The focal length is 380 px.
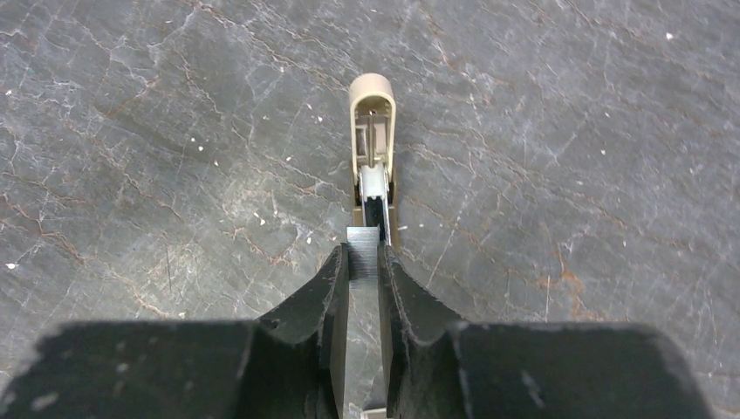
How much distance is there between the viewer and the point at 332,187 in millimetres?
241

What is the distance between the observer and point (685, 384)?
0.031 m

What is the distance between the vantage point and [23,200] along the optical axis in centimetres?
22.9

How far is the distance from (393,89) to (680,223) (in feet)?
0.702

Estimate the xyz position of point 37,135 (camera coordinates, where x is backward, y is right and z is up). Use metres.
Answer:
(-0.231, -0.204, 0.046)

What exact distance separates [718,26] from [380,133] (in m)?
0.263

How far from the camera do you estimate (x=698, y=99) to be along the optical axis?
0.260 meters

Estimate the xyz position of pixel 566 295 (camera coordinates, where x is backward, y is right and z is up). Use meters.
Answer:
(-0.246, 0.130, -0.056)

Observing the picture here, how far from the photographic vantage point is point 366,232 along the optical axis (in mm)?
146

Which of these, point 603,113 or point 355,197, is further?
point 603,113

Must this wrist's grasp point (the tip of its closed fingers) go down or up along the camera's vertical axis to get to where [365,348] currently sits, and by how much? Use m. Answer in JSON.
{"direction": "down", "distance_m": 0.070}

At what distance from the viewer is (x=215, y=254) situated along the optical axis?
234 millimetres

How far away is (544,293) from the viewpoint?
24.5cm

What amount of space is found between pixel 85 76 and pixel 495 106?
26.3 cm

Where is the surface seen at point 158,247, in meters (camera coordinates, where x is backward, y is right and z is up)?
(-0.232, -0.130, -0.023)

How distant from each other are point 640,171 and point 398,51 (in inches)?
7.19

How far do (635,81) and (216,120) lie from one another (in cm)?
28.3

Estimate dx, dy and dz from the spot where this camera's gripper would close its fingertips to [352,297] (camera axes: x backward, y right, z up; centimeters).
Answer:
(-8.8, -0.8, -3.8)

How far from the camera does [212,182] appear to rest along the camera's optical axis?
236mm

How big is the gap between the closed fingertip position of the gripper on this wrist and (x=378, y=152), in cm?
8.0

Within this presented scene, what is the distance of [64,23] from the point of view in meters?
0.236

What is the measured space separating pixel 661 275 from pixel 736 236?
2.39 inches

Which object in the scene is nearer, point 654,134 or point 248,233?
point 248,233

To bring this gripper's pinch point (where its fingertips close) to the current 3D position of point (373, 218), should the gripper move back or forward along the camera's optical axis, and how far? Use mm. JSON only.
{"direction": "forward", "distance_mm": 71}
